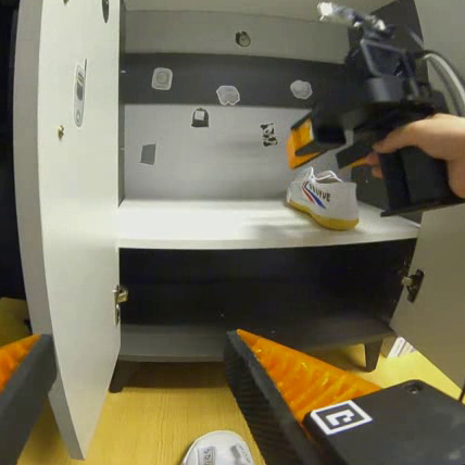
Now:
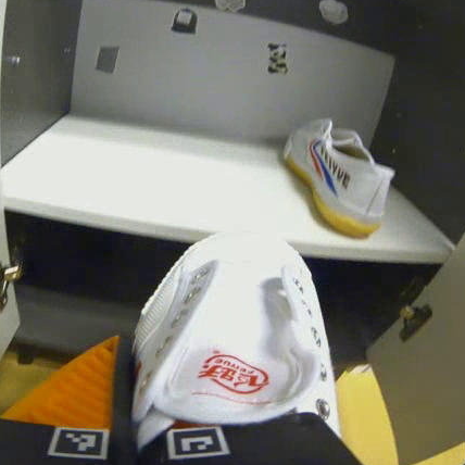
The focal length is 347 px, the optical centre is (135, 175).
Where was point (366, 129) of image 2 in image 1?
[343, 171]
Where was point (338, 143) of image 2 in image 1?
[320, 179]
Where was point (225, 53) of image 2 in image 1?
[232, 138]
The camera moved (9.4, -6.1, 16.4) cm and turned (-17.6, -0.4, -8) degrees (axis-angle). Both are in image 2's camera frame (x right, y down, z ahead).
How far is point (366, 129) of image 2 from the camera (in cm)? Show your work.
Match in image 1: (343, 171)
Lens distortion: too large to triangulate
Depth by eye: about 45.7 cm
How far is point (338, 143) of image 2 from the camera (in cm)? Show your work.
Match in image 1: (320, 179)
Lens distortion: too large to triangulate
Depth by eye: about 29.7 cm
